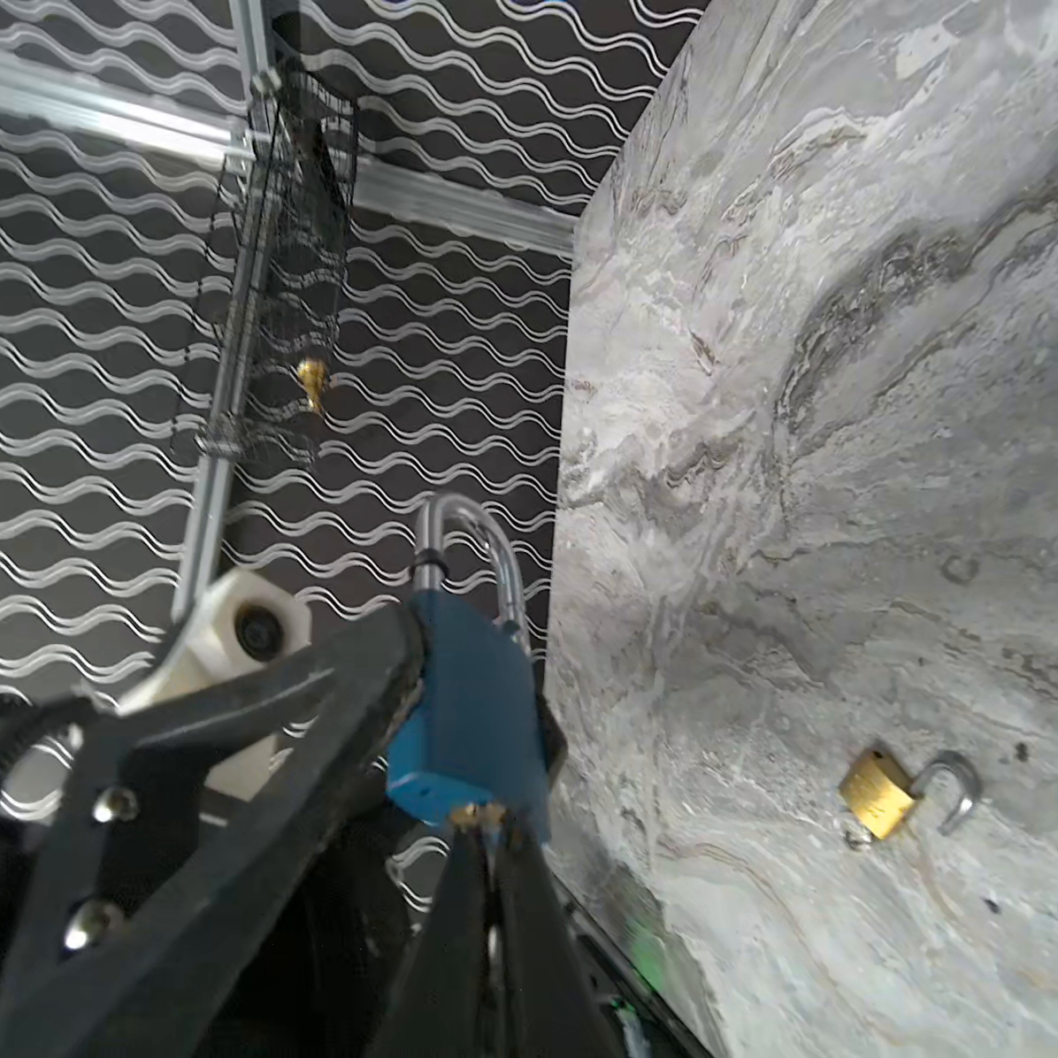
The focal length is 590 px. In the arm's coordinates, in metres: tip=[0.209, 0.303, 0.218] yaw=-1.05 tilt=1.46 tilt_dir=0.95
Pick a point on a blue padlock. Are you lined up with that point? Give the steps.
Blue padlock: at (467, 746)
Going straight down, the gripper lands at: (487, 855)
Offset right in the picture ~ 0.007 m, after correcting for the viewing angle (in raw pixels, the point is left of the landing spot)
Offset up in the picture ~ 0.014 m
Picture right, in the arm's axes = (cos(yaw), sin(yaw)) = (cos(-1.05), sin(-1.05)) = (0.498, -0.867)
Picture up, in the arm's axes = (-sin(yaw), cos(yaw)) = (0.867, 0.498)
Move = offset right * picture right + offset up * picture up = 0.007 * (0.498, -0.867) + 0.014 * (0.867, 0.498) = (0.016, 0.001) m
Goal = tip + move = (0.209, 0.303) + (0.016, 0.001) = (0.225, 0.304) m
Length of the move = sqrt(0.016**2 + 0.001**2) = 0.016 m
Lined up (within 0.02 m)? 0.016 < 0.02, so yes
